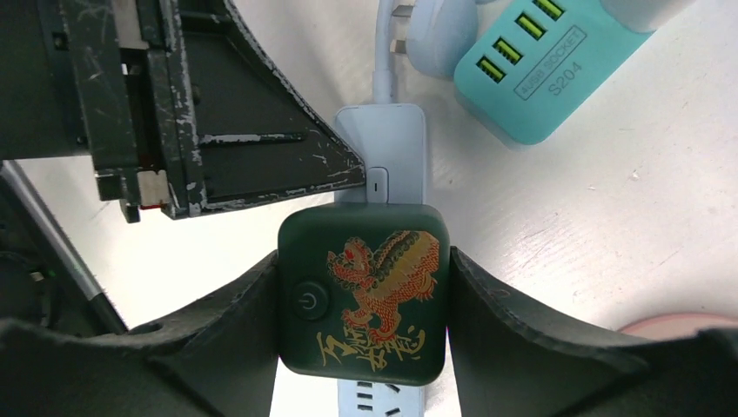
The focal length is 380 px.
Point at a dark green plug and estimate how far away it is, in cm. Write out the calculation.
Pixel: (362, 267)
Edges: (280, 291), (446, 296)
Apparent span = √((446 − 280)² + (296 − 291)²) = 166 px
True span ≈ 5.2 cm
Distance = focal length × true span / apparent span = 380 × 5.2 / 166 = 11.9 cm
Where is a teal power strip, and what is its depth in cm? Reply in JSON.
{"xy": [557, 45], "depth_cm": 14.2}
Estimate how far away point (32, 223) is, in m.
0.26
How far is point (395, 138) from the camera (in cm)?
16.4
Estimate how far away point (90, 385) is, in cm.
4.5
